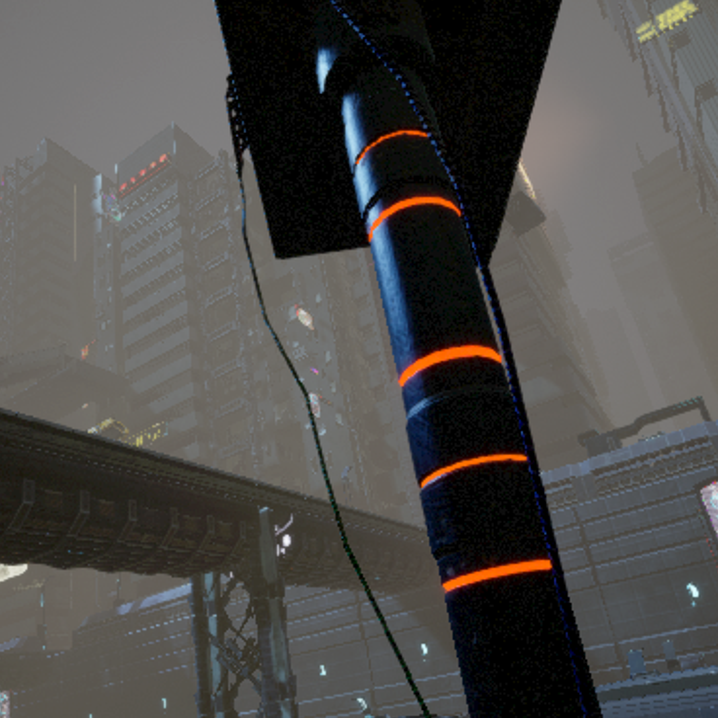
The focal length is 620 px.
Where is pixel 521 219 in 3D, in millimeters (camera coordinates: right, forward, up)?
(10596, 41687, 8747)

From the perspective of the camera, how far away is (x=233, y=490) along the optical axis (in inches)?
732

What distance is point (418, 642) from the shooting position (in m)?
28.9

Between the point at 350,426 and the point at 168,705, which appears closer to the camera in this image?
the point at 168,705

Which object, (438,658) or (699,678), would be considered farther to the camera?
(438,658)

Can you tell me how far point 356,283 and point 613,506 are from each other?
35.7 metres

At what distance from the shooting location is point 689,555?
79.6ft

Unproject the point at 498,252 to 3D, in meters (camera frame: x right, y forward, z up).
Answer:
(11.18, 51.03, 8.15)

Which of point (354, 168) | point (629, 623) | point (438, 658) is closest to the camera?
point (354, 168)

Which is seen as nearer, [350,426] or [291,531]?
[291,531]

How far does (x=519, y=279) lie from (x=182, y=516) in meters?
38.2

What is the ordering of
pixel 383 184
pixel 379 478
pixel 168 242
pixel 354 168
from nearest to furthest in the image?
pixel 383 184
pixel 354 168
pixel 379 478
pixel 168 242

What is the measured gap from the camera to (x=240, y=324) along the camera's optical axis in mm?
58497

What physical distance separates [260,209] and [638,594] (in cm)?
5255

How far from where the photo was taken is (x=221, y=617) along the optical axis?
65.9 ft

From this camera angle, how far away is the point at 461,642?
1.23 meters

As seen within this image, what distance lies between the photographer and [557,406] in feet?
146

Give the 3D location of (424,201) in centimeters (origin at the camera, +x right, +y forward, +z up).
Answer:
(17, 171, 40)

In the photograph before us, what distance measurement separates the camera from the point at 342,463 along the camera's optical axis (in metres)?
49.9

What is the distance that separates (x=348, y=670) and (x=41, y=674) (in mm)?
23888

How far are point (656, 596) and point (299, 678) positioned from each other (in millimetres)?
18552

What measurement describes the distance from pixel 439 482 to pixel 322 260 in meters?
58.5

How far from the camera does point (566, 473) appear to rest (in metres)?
28.8
